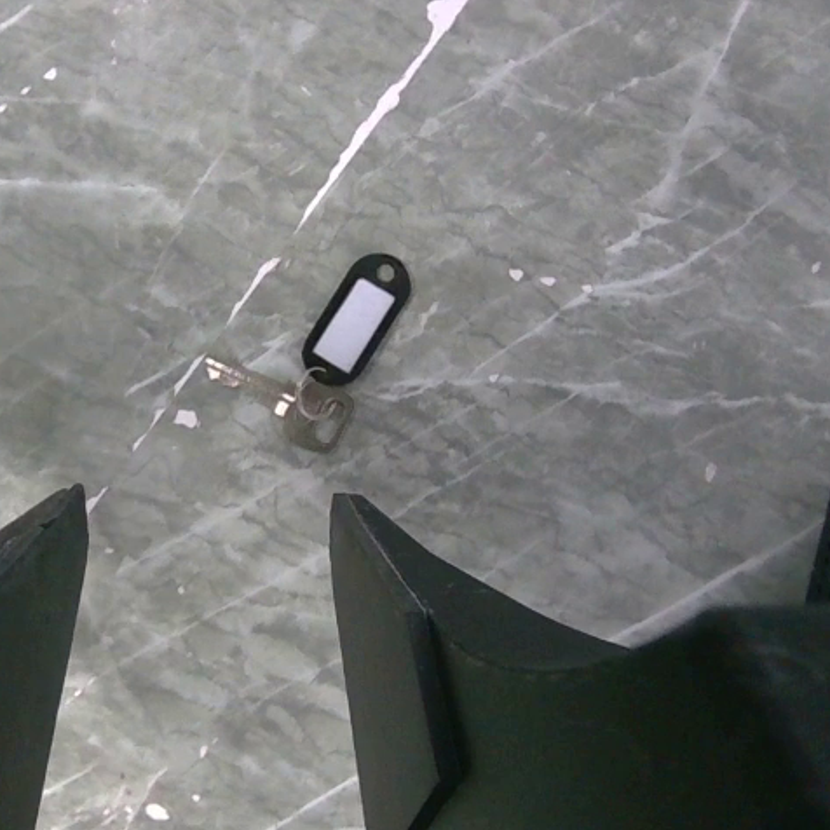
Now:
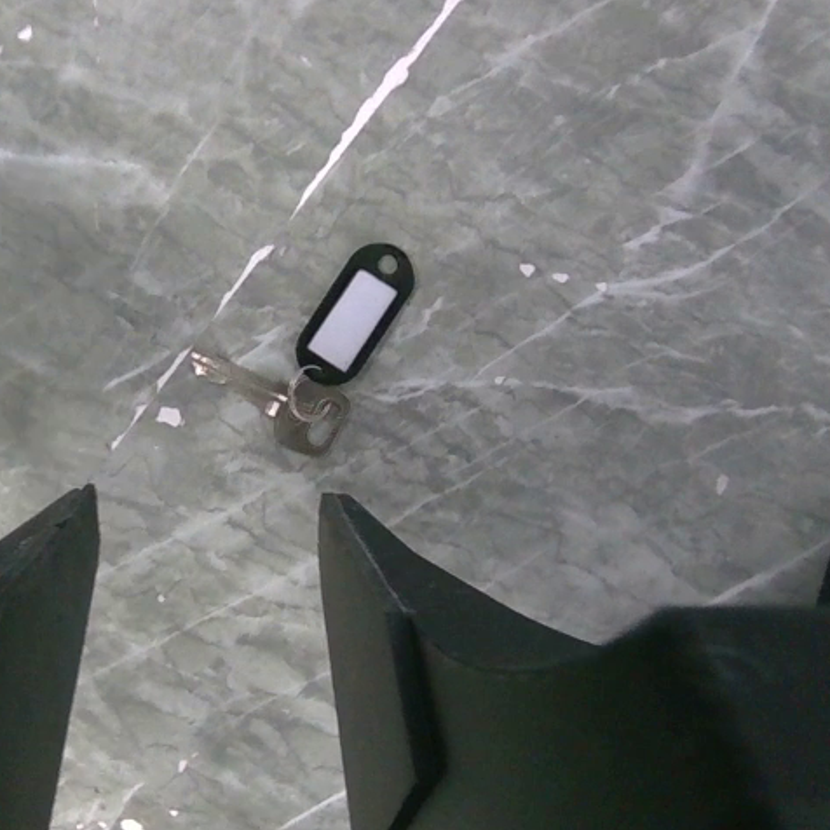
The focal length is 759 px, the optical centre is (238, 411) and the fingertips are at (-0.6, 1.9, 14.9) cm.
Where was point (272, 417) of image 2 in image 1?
[282, 417]
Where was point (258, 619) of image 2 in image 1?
[273, 609]
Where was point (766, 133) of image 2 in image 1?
[735, 143]
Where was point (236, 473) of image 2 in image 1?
[249, 470]
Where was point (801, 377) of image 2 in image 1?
[781, 369]
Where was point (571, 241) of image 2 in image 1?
[556, 247]
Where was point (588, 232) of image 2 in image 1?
[572, 239]
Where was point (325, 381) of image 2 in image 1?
[330, 382]
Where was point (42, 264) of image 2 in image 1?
[67, 280]
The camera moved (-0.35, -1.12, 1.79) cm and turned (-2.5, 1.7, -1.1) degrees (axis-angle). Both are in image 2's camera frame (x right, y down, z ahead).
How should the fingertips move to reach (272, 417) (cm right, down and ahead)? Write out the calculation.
Match in image 1: (282, 417)
Lens distortion: small
Corrected for the turn = (282, 417) rotated by (2.5, -1.7, 1.1) degrees = (260, 385)
Shift in y = 385 - 417 = -32 px
Pixels from centre = 385 - 411 = -26 px
Depth = (focal length × move down - pixels from centre × move ahead) / shift = (759 × (-1.12) - (-26) × 1.79) / (-32) = (-850.08 - (-46.54)) / (-32) = -803.54 / (-32) = 25.1 cm
Right of the camera = (x - centre x) × depth / focal length = (272 - 238) × 25.1 / 759 = 1.1 cm
Down from the camera = (y - centre y) × depth / focal length = (417 - 411) × 25.1 / 759 = 0.2 cm
From the fingertips = (right, down, depth) - fingertips = (1.1, 0.2, 25.1) - (-0.6, 1.9, 14.9) = (1.7, -1.7, 10.2) cm
Would closing now pinch that exact spot? no
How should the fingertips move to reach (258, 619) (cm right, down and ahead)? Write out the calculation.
Match in image 1: (273, 609)
Lens distortion: small
Corrected for the turn = (273, 609) rotated by (2.5, -1.7, 1.1) degrees = (247, 574)
Shift in y = 574 - 619 = -45 px
Pixels from centre = 574 - 411 = 163 px
Depth = (focal length × move down - pixels from centre × move ahead) / shift = (759 × (-1.12) - 163 × 1.79) / (-45) = (-850.08 - 291.77) / (-45) = -1141.85 / (-45) = 25.4 cm
Right of the camera = (x - centre x) × depth / focal length = (258 - 238) × 25.4 / 759 = 0.7 cm
Down from the camera = (y - centre y) × depth / focal length = (619 - 411) × 25.4 / 759 = 7.0 cm
From the fingertips = (right, down, depth) - fingertips = (0.7, 7.0, 25.4) - (-0.6, 1.9, 14.9) = (1.3, 5.1, 10.5) cm
Would closing now pinch that exact spot? no
